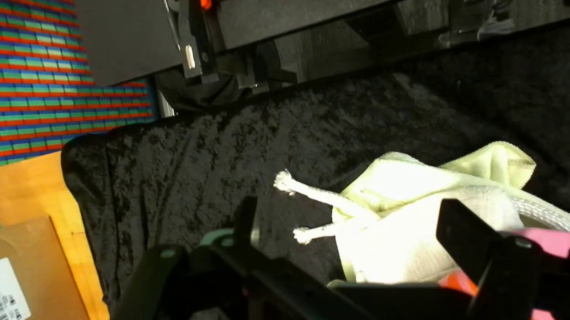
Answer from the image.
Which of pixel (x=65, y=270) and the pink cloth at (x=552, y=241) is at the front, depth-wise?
The pink cloth at (x=552, y=241)
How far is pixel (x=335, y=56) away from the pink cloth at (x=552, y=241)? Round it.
111 centimetres
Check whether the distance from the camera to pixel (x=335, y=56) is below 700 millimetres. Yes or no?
No
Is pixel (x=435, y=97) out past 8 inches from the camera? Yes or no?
Yes
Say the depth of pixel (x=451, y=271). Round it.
30 centimetres
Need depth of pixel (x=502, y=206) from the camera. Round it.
26 centimetres
